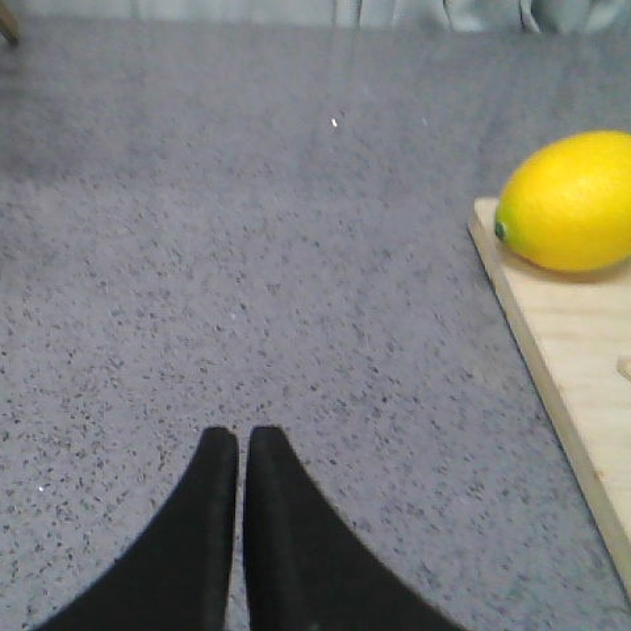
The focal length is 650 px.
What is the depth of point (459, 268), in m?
0.377
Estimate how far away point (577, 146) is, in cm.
32.3
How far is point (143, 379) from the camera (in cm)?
30.9
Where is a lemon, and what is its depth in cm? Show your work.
Pixel: (580, 207)
Opposite edges: (579, 134), (579, 270)
Size in the image = 270 - 134 = 136 px
Actual size ≈ 6.8 cm
Distance = focal length × actual size / size in the image = 650 × 6.8 / 136 = 32.5 cm
